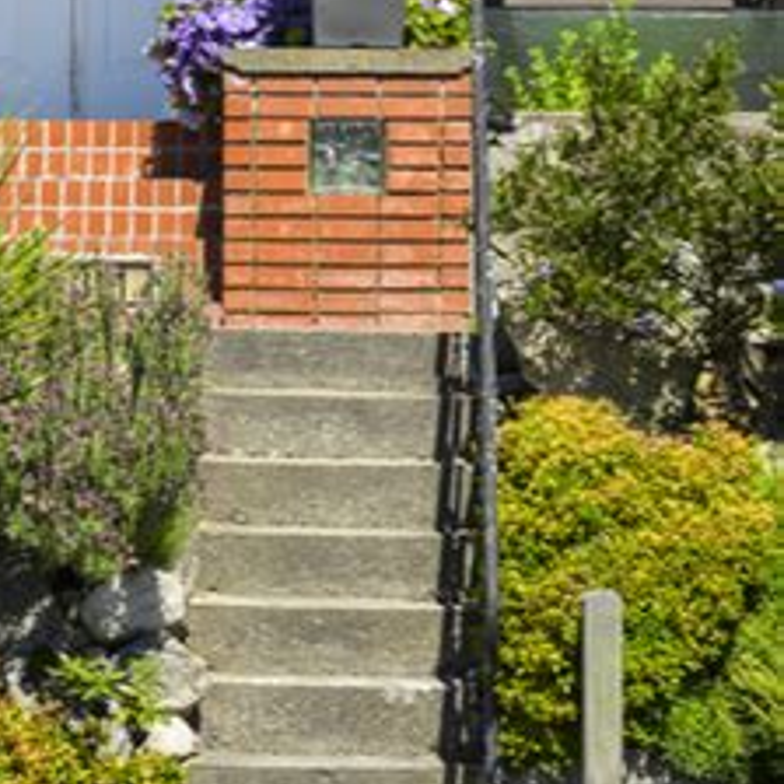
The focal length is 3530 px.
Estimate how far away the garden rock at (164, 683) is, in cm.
960.9
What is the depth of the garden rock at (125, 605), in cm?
968.8
